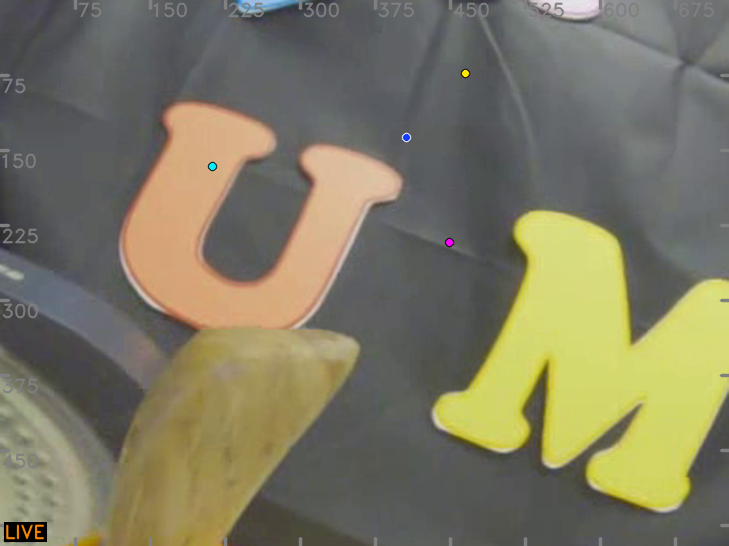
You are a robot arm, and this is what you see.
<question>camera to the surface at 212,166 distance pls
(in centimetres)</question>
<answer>around 80.0 cm</answer>
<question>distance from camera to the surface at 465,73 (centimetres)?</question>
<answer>around 79.9 cm</answer>
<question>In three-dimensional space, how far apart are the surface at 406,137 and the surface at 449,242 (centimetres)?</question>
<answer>around 16.7 cm</answer>
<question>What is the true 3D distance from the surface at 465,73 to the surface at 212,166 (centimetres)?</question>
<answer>around 38.1 cm</answer>
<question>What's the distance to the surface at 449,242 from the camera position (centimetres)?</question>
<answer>around 74.8 cm</answer>
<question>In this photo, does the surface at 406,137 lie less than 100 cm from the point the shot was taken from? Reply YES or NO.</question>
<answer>YES</answer>
